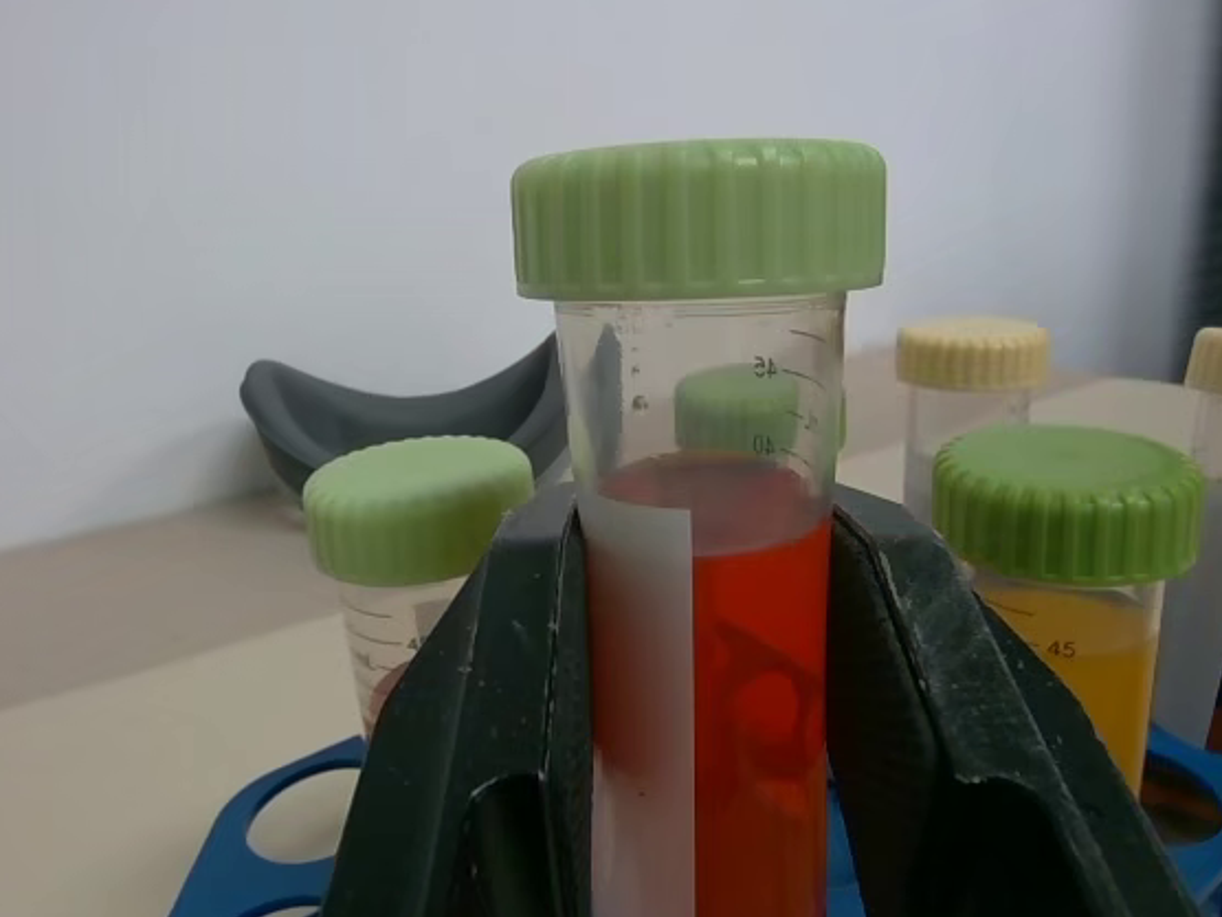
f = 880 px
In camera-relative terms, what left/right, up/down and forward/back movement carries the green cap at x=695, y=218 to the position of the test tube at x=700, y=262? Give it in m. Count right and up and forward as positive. [+0.000, -0.003, +0.001]
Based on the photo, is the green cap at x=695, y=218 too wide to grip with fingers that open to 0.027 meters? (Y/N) N
